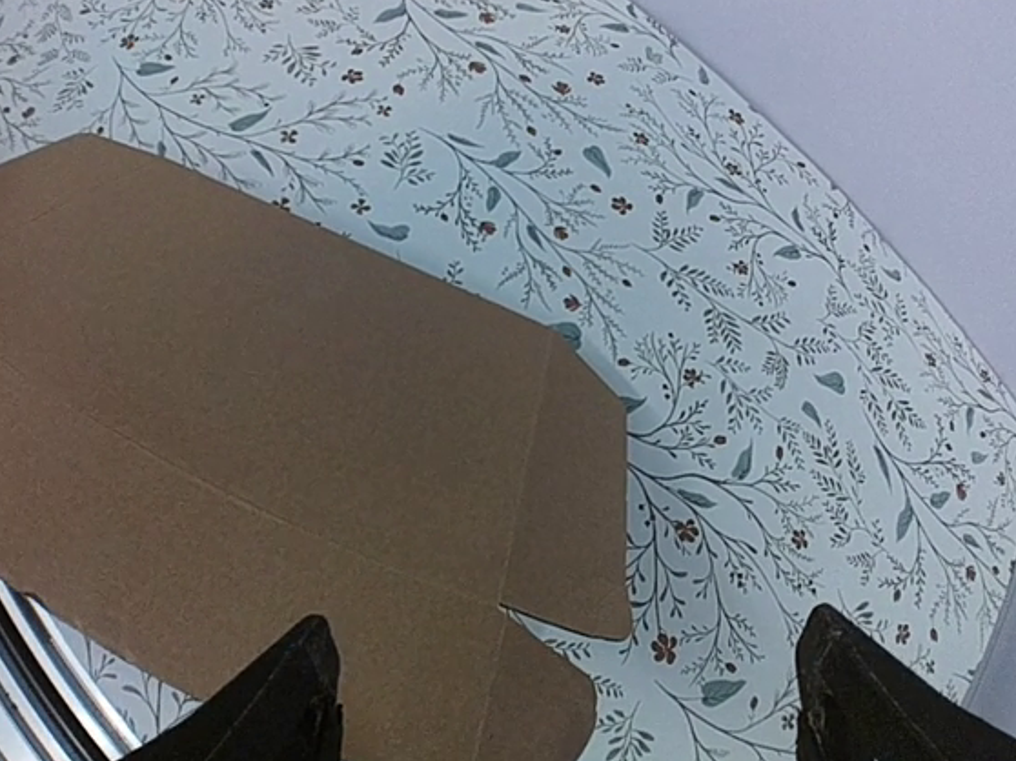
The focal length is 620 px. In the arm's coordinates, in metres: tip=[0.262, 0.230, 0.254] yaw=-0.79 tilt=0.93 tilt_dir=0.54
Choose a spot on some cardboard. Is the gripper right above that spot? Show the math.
Cardboard: at (248, 425)
Spot straight below the gripper: (469, 634)
Gap right in the image ~ -0.079 m
Gap up in the image ~ 0.065 m
Image right, in the arm's axes = (cos(yaw), sin(yaw)) = (cos(-0.79), sin(-0.79)) = (0.704, -0.710)
Image up, in the arm's axes = (-sin(yaw), cos(yaw)) = (0.710, 0.704)
Move = gap right * image right + gap up * image up = -0.079 * (0.704, -0.710) + 0.065 * (0.710, 0.704) = (-0.009, 0.102) m
Goal = tip + move = (0.262, 0.230) + (-0.009, 0.102) = (0.253, 0.332) m
Distance to move = sqrt((-0.009)**2 + 0.102**2) = 0.102 m
Lined up (within 0.02 m)? 0.102 >= 0.02, so no
